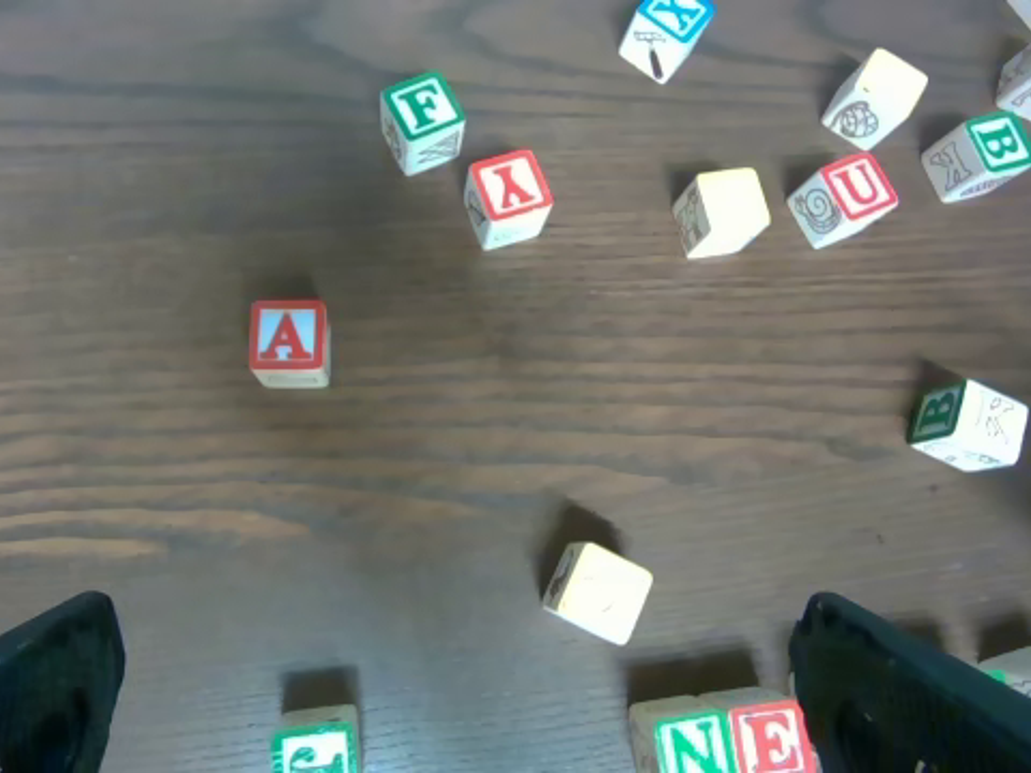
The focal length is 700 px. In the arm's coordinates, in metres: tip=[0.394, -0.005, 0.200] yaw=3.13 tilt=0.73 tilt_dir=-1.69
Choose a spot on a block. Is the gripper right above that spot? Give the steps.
Block: at (602, 582)
Spot straight below the gripper: (399, 599)
Gap right in the picture: about 0.078 m
Gap up in the picture: about 0.007 m
Picture right, in the arm's axes = (cos(yaw), sin(yaw)) = (cos(3.13), sin(3.13)) = (-1.000, 0.012)
Picture up, in the arm's axes = (-sin(yaw), cos(yaw)) = (-0.012, -1.000)
Move = gap right * picture right + gap up * picture up = 0.078 * (-1.000, 0.012) + 0.007 * (-0.012, -1.000) = (-0.078, -0.006) m
Goal = tip + move = (0.394, -0.005) + (-0.078, -0.006) = (0.316, -0.011) m
Distance to move = sqrt((-0.078)^2 + (-0.006)^2) = 0.078 m
Lined up (within 0.02 m)? 0.078 >= 0.02, so no
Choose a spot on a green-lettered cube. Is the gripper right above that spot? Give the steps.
Green-lettered cube: at (969, 419)
Spot straight below the gripper: (399, 599)
Gap right in the picture: about 0.246 m
Gap up in the picture: about 0.076 m
Picture right, in the arm's axes = (cos(yaw), sin(yaw)) = (cos(3.13), sin(3.13)) = (-1.000, 0.012)
Picture up, in the arm's axes = (-sin(yaw), cos(yaw)) = (-0.012, -1.000)
Move = gap right * picture right + gap up * picture up = 0.246 * (-1.000, 0.012) + 0.076 * (-0.012, -1.000) = (-0.247, -0.073) m
Goal = tip + move = (0.394, -0.005) + (-0.247, -0.073) = (0.147, -0.078) m
Distance to move = sqrt((-0.247)^2 + (-0.073)^2) = 0.258 m
Lined up (within 0.02 m)? 0.258 >= 0.02, so no
